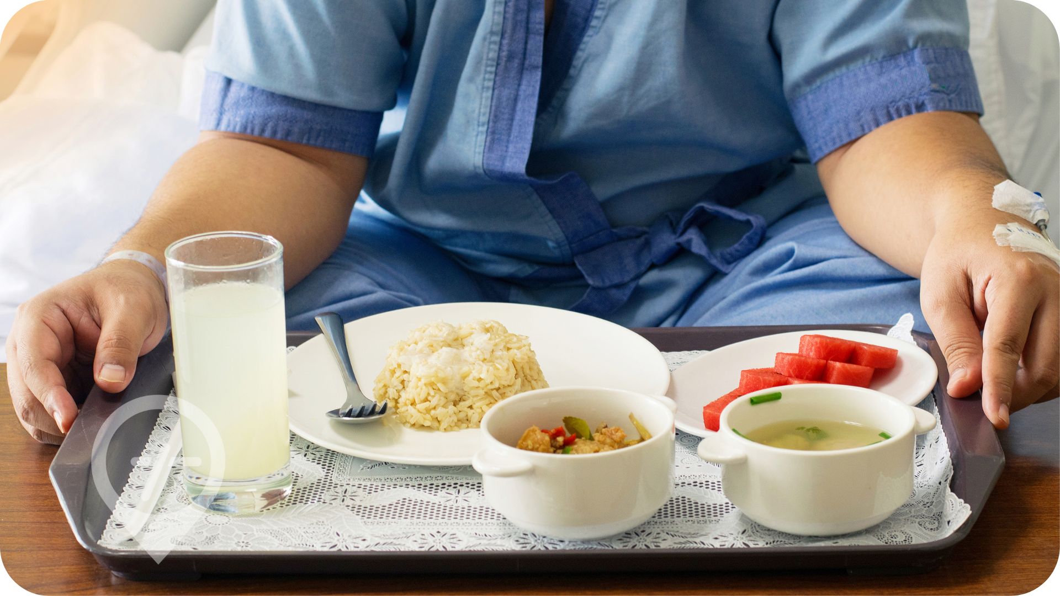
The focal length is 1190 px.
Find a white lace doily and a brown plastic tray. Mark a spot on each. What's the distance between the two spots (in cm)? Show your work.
White lace doily: at (467, 517), depth ≈ 58.2 cm
Brown plastic tray: at (199, 562), depth ≈ 54.2 cm
Gap across the image ≈ 12.1 cm
Depth gap = 58.2 - 54.2 = 4.0 cm
Total distance = sqrt(gap across the image^2 + depth gap^2) = sqrt(12.1^2 + 4.0^2) = 12.7 cm
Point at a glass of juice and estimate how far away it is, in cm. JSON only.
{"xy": [231, 367], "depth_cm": 56.7}
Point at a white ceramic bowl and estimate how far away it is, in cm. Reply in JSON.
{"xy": [817, 473], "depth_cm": 53.3}
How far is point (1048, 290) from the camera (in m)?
0.67
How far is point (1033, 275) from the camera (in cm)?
66.6
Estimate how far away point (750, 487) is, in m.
0.55
